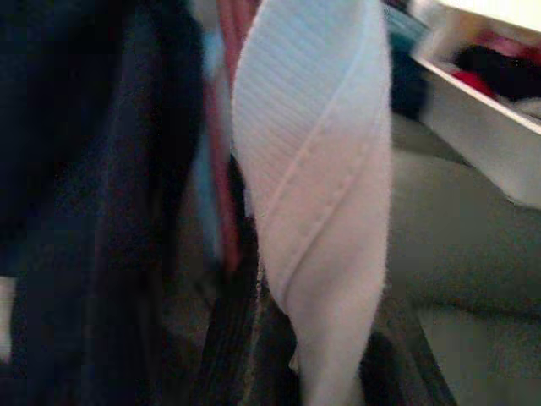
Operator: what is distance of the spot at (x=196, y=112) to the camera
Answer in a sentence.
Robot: From the look of it, the spot at (x=196, y=112) is 0.085 m from the camera.
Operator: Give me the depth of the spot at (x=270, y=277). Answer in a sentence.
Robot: From the viewpoint of this photo, the spot at (x=270, y=277) is 0.057 m away.
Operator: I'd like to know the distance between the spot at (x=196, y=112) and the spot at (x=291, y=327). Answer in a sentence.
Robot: Between the spot at (x=196, y=112) and the spot at (x=291, y=327), the distance is 0.055 m.
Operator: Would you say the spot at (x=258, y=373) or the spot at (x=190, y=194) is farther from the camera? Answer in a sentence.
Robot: Of the spot at (x=258, y=373) and the spot at (x=190, y=194), the more remote from the camera is the spot at (x=190, y=194).
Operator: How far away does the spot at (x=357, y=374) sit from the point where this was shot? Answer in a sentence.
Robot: The spot at (x=357, y=374) has a depth from the camera of 0.059 m.
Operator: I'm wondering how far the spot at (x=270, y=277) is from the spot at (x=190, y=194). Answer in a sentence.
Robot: The actual distance between the spot at (x=190, y=194) and the spot at (x=270, y=277) is close to 0.040 m.
